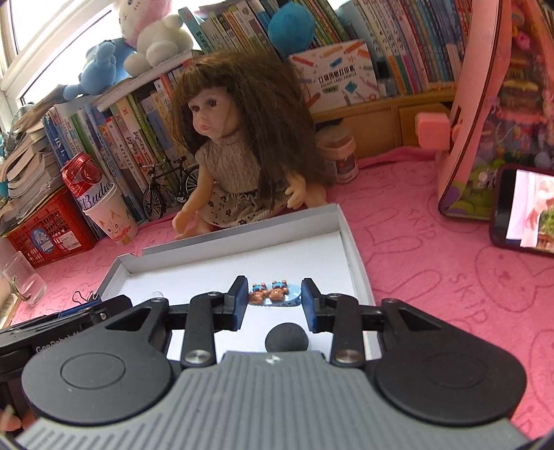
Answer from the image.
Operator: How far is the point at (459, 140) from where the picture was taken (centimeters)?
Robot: It's roughly 19.7 centimeters from the lens.
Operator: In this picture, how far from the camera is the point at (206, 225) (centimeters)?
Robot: Looks like 34.4 centimeters.
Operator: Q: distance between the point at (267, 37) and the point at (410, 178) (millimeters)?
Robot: I'd say 309 millimeters.
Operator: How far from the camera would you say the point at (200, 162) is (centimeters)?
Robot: The depth is 34.0 centimeters.
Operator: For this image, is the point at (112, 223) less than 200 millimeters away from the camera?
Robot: No.
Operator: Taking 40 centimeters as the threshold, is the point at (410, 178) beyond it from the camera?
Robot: No.
